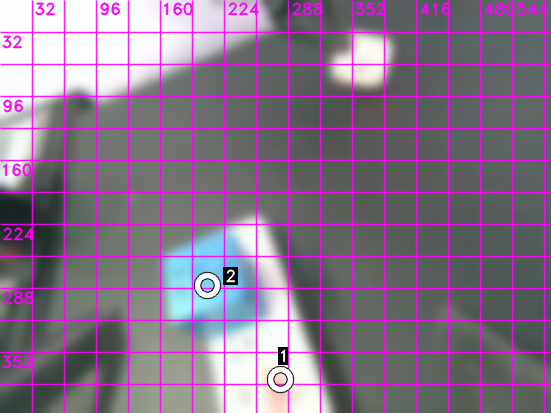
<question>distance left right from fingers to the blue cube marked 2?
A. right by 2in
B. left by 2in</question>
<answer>B</answer>
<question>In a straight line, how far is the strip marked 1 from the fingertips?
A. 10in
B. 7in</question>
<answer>B</answer>
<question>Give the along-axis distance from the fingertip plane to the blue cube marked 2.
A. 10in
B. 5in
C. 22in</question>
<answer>B</answer>
